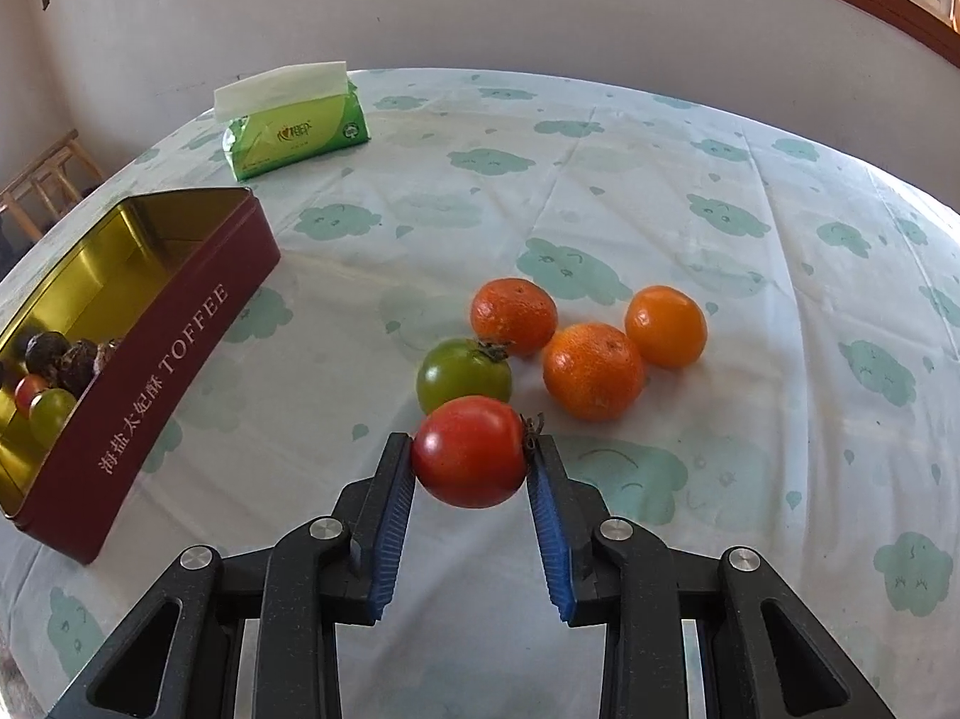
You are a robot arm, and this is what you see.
[request] At a constant speed, which of the green tissue pack or the green tomato located at [456, 369] would the camera reach sooner if heading straight for it?
[a] the green tomato
[b] the green tissue pack
[reply] a
[request] In 'the green tomato located at [456, 369] is ___ the camera than the green tissue pack', which phrase, closer to or farther from, would make the sentence wrong?
[a] closer to
[b] farther from
[reply] b
[request] A point one quarter of the way from the green tissue pack toward the red tomato located at [468, 459] lies on which side of the green tissue pack, right or left?
[a] right
[b] left
[reply] a
[request] Right or left: which direction should I push the green tissue pack to close its gap with the photo's centre line?
[a] left
[b] right
[reply] b
[request] If only a small saucer is free to put one down on, which would fit on it more easily, the red tomato located at [468, 459] or the green tissue pack?
[a] the green tissue pack
[b] the red tomato
[reply] b
